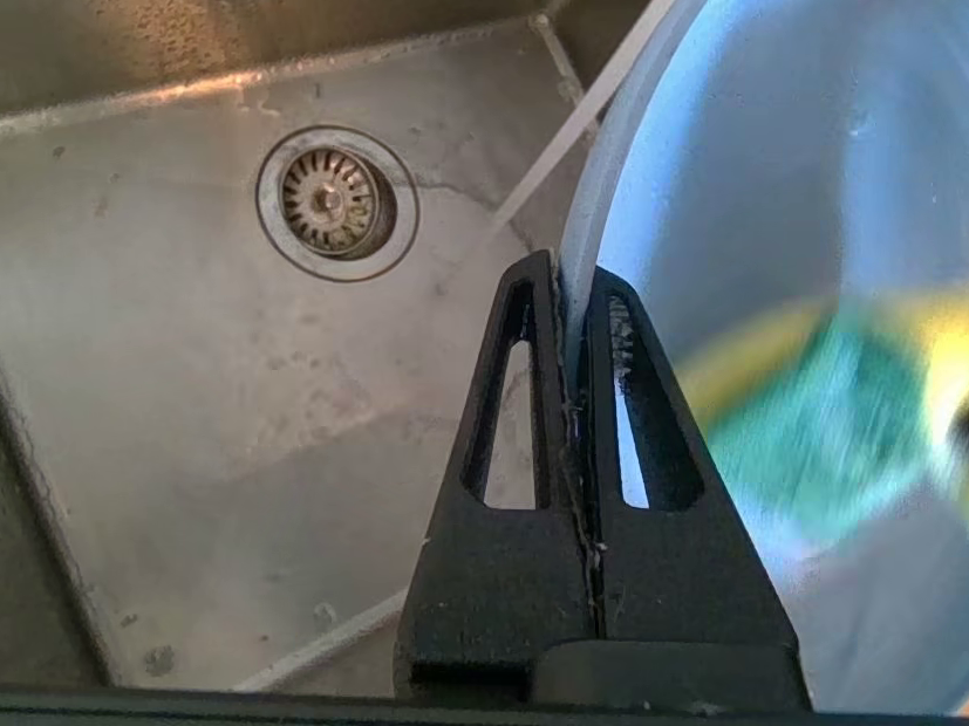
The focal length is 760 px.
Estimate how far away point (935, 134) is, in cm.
21.3
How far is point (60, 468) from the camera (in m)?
0.429
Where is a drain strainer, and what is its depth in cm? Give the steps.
Pixel: (339, 212)
Edge pixels: (263, 166), (411, 240)
Span in the image = √((411 - 263)² + (240 - 166)²) = 165 px
Actual span ≈ 11.5 cm
Distance = focal length × actual span / span in the image = 760 × 11.5 / 165 = 53.0 cm
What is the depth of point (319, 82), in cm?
56.1
